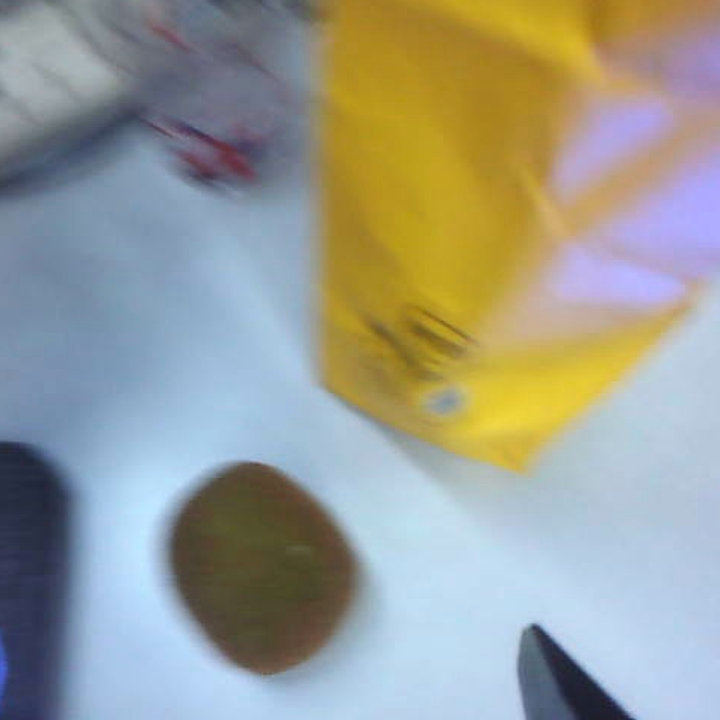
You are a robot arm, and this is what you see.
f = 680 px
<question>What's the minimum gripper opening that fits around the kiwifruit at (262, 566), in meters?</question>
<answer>0.067 meters.</answer>
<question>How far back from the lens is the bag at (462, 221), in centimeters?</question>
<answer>13.8 centimeters.</answer>
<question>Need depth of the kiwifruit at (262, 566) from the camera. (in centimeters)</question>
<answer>21.9 centimeters.</answer>
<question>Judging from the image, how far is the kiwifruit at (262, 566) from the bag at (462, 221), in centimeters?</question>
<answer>13.2 centimeters.</answer>
